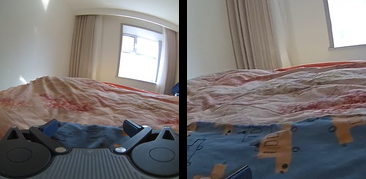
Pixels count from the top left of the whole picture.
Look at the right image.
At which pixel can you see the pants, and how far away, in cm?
(319,155), 21.0 cm

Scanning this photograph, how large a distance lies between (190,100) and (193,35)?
1940 millimetres

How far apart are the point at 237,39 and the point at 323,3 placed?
130.0cm

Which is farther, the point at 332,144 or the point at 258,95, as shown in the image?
the point at 258,95

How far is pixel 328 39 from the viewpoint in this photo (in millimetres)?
2807

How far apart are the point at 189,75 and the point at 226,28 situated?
3.534 ft

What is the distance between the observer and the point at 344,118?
0.26 meters

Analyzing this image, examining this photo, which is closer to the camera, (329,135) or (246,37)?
(329,135)

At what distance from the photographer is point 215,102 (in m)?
0.59

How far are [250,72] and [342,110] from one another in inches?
25.87

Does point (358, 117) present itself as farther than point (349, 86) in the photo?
No

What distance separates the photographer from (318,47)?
286.6cm

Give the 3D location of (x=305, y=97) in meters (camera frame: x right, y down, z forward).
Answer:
(0.063, 0.017, 0.464)

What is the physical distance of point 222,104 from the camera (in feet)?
1.86

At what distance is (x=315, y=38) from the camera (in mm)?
2856

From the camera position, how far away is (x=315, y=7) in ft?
9.10

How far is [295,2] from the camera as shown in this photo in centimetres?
283.5

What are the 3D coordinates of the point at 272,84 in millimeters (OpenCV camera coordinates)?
(-14, -15, 680)
